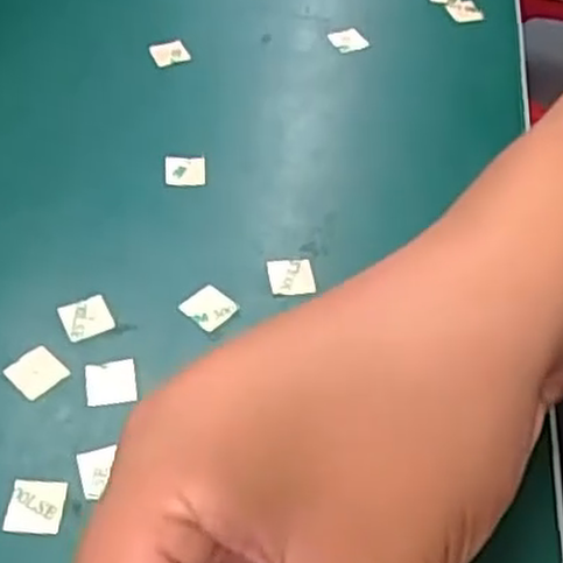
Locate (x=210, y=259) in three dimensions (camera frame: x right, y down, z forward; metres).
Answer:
(-0.026, -0.008, 0.315)

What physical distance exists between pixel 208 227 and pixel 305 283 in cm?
4.4

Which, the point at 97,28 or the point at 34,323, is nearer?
the point at 34,323

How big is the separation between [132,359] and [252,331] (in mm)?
90

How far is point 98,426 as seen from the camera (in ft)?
0.89

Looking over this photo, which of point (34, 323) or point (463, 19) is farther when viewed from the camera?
point (463, 19)

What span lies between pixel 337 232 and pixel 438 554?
165mm

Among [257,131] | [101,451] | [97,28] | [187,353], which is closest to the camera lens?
[101,451]

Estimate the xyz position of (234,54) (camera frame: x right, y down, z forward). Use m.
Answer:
(-0.021, -0.105, 0.398)

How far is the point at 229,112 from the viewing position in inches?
14.58

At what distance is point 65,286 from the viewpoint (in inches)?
12.04

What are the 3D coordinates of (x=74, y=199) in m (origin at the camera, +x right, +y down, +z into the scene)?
(-0.079, -0.031, 0.333)

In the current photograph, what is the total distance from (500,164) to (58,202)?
16.9cm

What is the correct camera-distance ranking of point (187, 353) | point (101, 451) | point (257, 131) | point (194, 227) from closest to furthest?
1. point (101, 451)
2. point (187, 353)
3. point (194, 227)
4. point (257, 131)

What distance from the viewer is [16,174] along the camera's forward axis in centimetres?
33.6

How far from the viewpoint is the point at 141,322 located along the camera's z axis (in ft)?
0.98

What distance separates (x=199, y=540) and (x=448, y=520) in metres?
0.05

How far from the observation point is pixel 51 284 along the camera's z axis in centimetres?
30.6

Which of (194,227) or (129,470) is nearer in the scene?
(129,470)

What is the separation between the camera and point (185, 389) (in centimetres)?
19.8

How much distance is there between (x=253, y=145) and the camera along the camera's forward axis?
35.9cm

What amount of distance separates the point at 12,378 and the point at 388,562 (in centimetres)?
15.0

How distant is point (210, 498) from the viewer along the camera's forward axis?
7.26 inches
